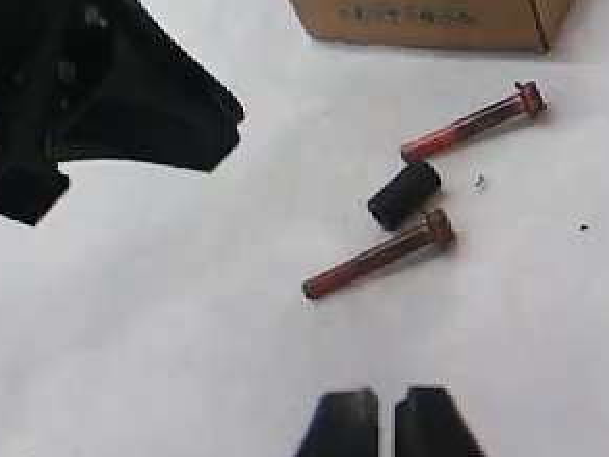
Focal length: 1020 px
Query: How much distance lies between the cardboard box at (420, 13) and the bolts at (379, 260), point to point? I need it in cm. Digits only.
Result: 14.7
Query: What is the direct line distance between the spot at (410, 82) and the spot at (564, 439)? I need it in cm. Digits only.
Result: 22.0
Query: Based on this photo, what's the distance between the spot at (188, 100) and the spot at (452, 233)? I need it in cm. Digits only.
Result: 15.6
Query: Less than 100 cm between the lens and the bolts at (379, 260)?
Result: Yes.
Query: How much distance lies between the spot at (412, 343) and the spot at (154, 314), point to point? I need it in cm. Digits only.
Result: 13.5
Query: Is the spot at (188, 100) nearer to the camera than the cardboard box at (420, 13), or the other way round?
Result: spot at (188, 100)
